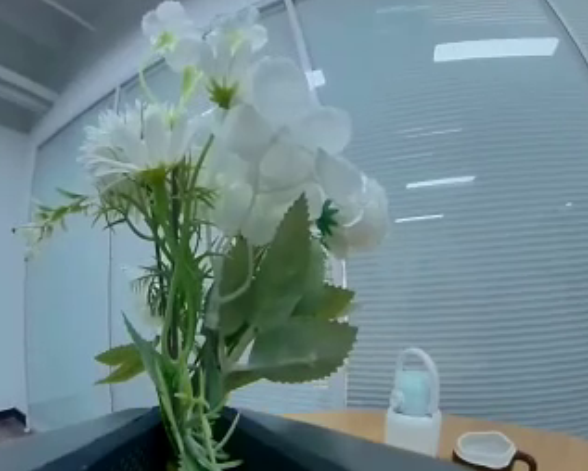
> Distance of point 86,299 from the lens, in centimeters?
Looks like 119.5 cm.
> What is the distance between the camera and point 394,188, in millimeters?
914 mm from the camera.
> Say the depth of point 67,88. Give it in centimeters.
Close to 164.8 cm.
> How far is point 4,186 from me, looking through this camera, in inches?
About 56.4 in.
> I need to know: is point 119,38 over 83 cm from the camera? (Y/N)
Y
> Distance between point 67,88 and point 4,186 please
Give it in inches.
Roughly 38.2 in.
